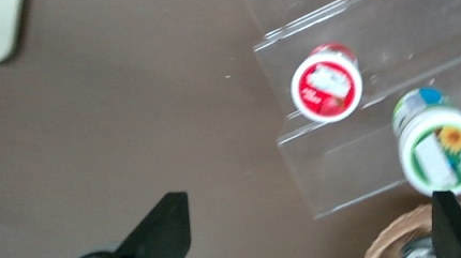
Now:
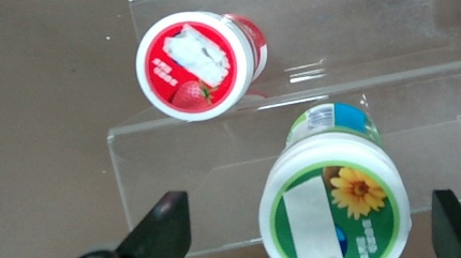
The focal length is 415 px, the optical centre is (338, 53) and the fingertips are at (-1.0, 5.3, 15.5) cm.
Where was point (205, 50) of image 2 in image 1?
[333, 77]
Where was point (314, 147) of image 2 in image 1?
[423, 120]
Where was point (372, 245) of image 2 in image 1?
out of view
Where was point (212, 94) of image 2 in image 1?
[343, 102]
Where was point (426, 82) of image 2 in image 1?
out of view
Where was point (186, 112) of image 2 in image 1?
[329, 117]
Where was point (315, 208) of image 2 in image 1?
[433, 152]
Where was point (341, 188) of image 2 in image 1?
[444, 139]
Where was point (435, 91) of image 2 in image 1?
out of view
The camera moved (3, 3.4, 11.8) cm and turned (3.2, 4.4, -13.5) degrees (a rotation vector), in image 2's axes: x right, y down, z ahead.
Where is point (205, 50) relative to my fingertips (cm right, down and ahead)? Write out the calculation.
In image 1: (333, 77)
Lens distortion: small
Corrected for the turn = (333, 77) rotated by (-3.2, -4.4, 13.5) degrees = (293, 95)
Shift in x = 293 - 205 = 88 px
Pixels from centre = 293 - 338 = -45 px
Depth = (focal length × move right - pixels from centre × move ahead) / shift = (415 × 3 - (-45) × 11.8) / 88 = (1245 - (-531)) / 88 = 1776 / 88 = 20.2 cm
Right of the camera = (x - centre x) × depth / focal length = (205 - 338) × 20.2 / 415 = -6.5 cm
Down from the camera = (y - centre y) × depth / focal length = (50 - 53) × 20.2 / 415 = -0.1 cm
Offset = (right, down, depth) - fingertips = (-6.5, -0.1, 20.2) - (-1.0, 5.3, 15.5) = (-5.5, -5.4, 4.7) cm
Would the fingertips close on that exact spot? no
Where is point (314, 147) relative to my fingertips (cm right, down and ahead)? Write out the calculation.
In image 1: (423, 120)
Lens distortion: small
Corrected for the turn = (423, 120) rotated by (-3.2, -4.4, 13.5) degrees = (371, 157)
Shift in x = 371 - 314 = 57 px
Pixels from centre = 371 - 338 = 33 px
Depth = (focal length × move right - pixels from centre × move ahead) / shift = (415 × 3 - 33 × 11.8) / 57 = (1245 - 389.4) / 57 = 855.6 / 57 = 15.0 cm
Right of the camera = (x - centre x) × depth / focal length = (314 - 338) × 15.0 / 415 = -0.9 cm
Down from the camera = (y - centre y) × depth / focal length = (147 - 53) × 15.0 / 415 = 3.4 cm
Offset = (right, down, depth) - fingertips = (-0.9, 3.4, 15.0) - (-1.0, 5.3, 15.5) = (0.1, -1.9, -0.5) cm
Would the fingertips close on that exact spot? no
